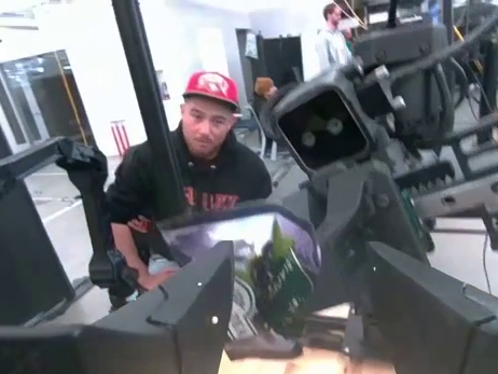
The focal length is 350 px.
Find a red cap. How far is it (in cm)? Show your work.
Location: (210, 84)
Edges: (188, 81), (238, 93)
Size in the image = √((238 - 188)² + (93 - 81)²) = 51 px
Actual size ≈ 13.3 cm
Depth = focal length · actual size / size in the image = 350 · 13.3 / 51 = 91.3 cm
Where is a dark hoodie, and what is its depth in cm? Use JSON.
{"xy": [229, 181], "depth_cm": 107.0}
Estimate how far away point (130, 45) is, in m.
0.563
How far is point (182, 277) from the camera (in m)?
0.077
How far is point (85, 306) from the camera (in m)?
2.331
